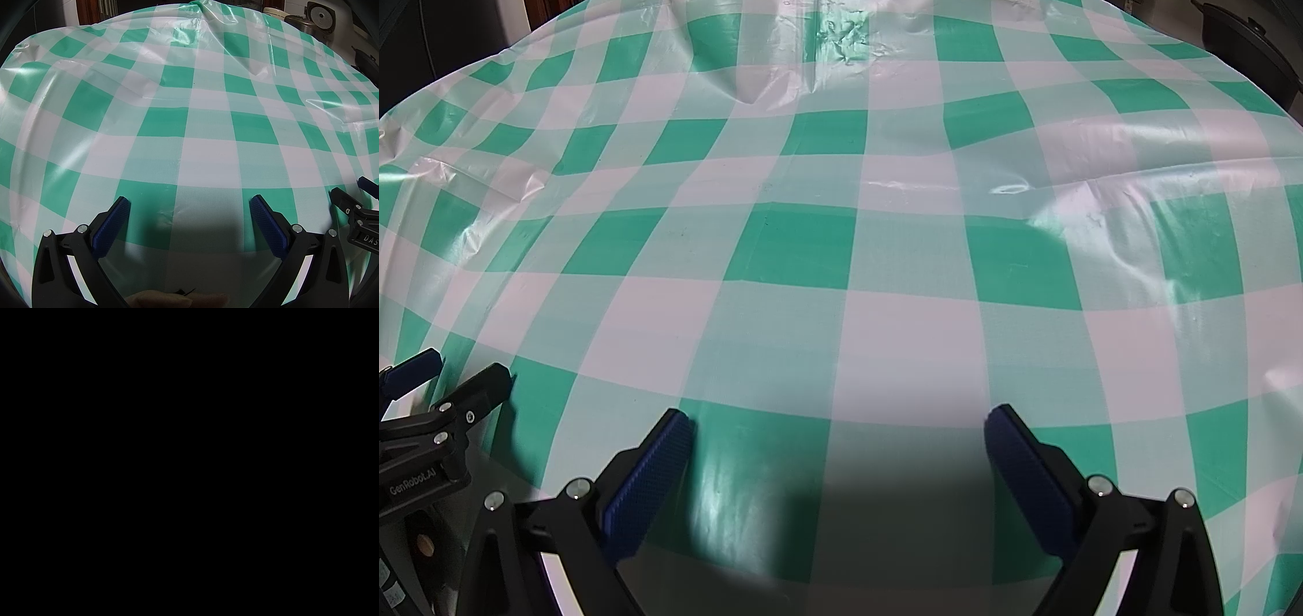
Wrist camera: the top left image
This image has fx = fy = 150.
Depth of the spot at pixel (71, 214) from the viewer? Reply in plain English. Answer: It's 9.6 cm away.
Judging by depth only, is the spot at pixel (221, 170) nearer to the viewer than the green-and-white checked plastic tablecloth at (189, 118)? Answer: yes
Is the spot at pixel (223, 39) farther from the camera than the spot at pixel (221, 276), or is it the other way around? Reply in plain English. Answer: The spot at pixel (223, 39) is the more distant one.
